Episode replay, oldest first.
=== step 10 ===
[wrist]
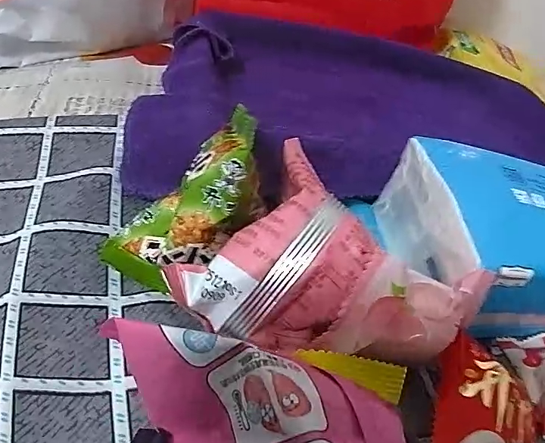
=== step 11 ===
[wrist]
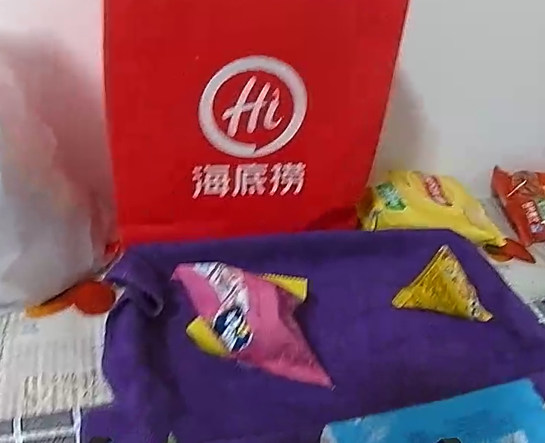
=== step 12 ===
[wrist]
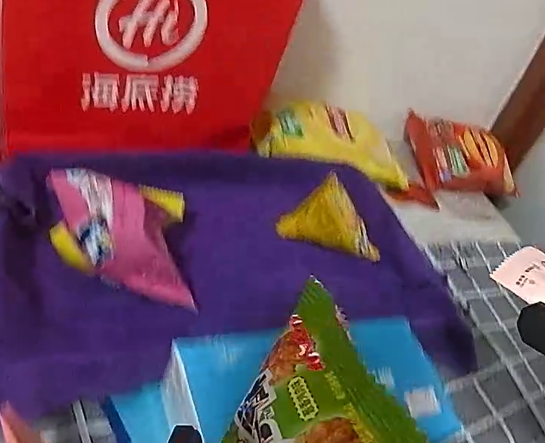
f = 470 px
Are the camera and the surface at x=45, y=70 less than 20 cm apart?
no
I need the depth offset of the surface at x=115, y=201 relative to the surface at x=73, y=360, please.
The offset in depth of the surface at x=115, y=201 relative to the surface at x=73, y=360 is 5.4 cm.
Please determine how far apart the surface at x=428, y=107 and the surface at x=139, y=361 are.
The surface at x=428, y=107 and the surface at x=139, y=361 sit about 55.4 cm from each other.
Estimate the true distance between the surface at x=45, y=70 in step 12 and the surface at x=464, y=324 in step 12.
The 3D distance between the surface at x=45, y=70 in step 12 and the surface at x=464, y=324 in step 12 comes to 38.4 cm.
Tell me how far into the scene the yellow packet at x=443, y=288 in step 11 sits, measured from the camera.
The image puts the yellow packet at x=443, y=288 in step 11 at a depth of 38.0 cm.
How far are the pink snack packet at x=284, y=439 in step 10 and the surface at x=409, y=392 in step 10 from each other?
A string stretched from the pink snack packet at x=284, y=439 in step 10 to the surface at x=409, y=392 in step 10 would measure 9.9 cm.
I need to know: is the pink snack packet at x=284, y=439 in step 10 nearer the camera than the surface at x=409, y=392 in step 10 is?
yes
